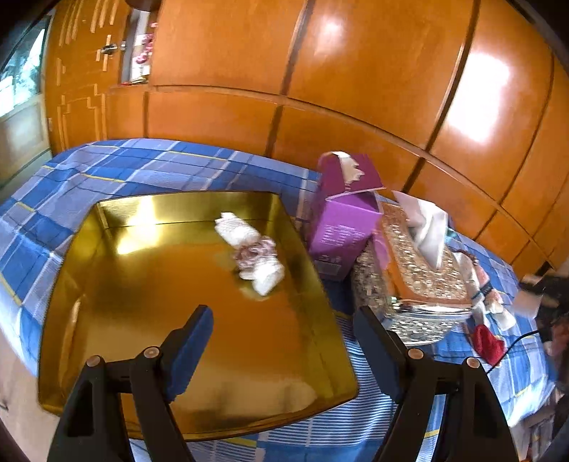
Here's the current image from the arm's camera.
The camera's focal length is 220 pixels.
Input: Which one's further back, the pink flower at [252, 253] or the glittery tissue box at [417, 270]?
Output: The pink flower.
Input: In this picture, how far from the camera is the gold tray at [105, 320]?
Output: 16.6 cm.
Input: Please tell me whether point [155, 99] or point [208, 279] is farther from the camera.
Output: Point [155, 99].
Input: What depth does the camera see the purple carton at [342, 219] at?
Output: 21.5 cm.
